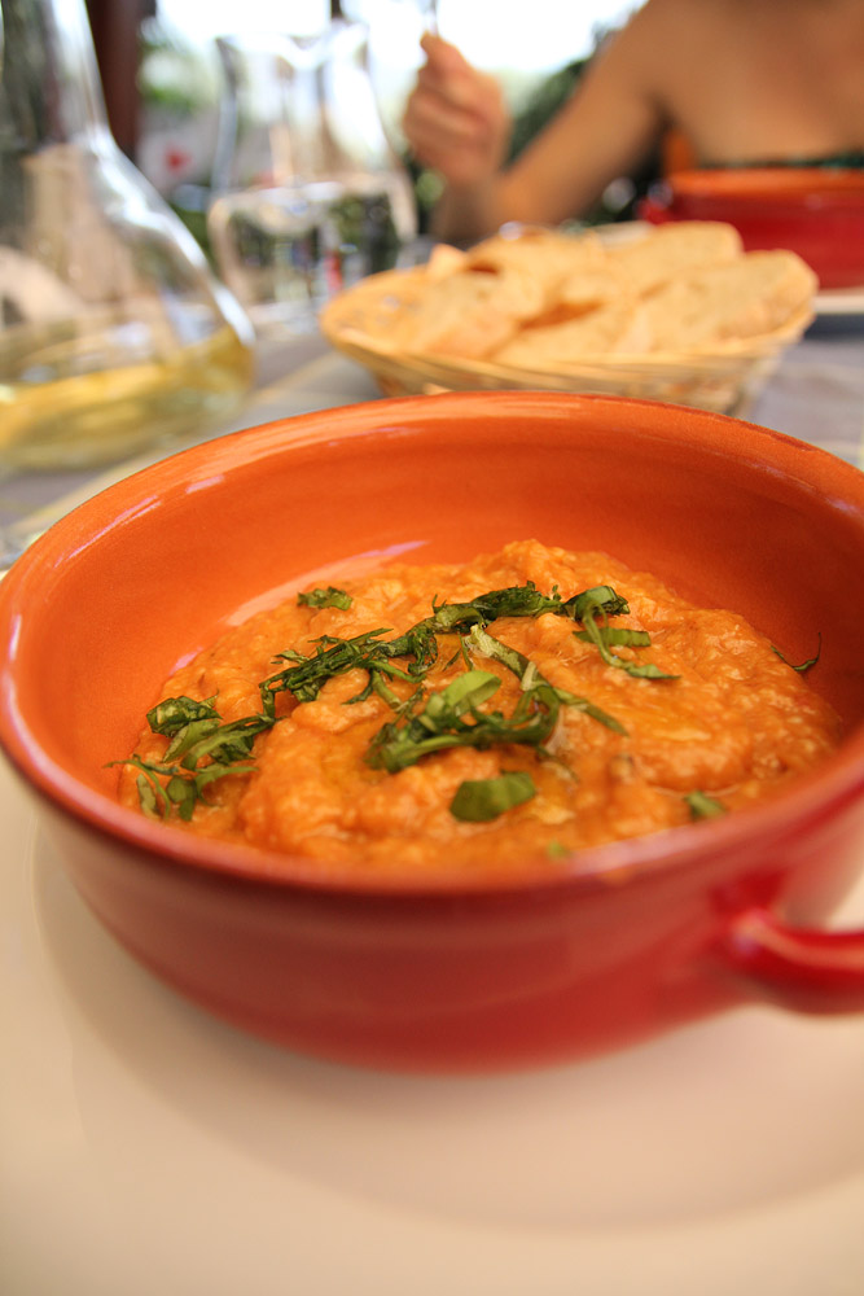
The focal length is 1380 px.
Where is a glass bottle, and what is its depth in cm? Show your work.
Location: (303, 176)
Opposite edges: (301, 332), (303, 39)
Size in the image = √((303 - 301)² + (332 - 39)²) = 293 px
Actual size ≈ 16.2 cm
Depth = focal length × actual size / size in the image = 1380 × 16.2 / 293 = 76.3 cm
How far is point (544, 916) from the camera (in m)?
0.31
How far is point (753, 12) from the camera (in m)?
1.12
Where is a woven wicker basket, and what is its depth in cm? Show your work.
Location: (599, 372)
Opposite edges: (323, 333), (766, 380)
Size in the image = √((766 - 323)² + (380 - 333)²) = 445 px
Actual size ≈ 18.9 cm
Depth = focal length × actual size / size in the image = 1380 × 18.9 / 445 = 58.6 cm
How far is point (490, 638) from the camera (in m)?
0.43
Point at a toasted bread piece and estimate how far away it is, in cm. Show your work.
Location: (729, 301)
Opposite edges: (649, 327), (814, 274)
Size in the image = √((814 - 649)² + (327 - 274)²) = 173 px
Actual size ≈ 8.0 cm
Depth = focal length × actual size / size in the image = 1380 × 8.0 / 173 = 63.8 cm
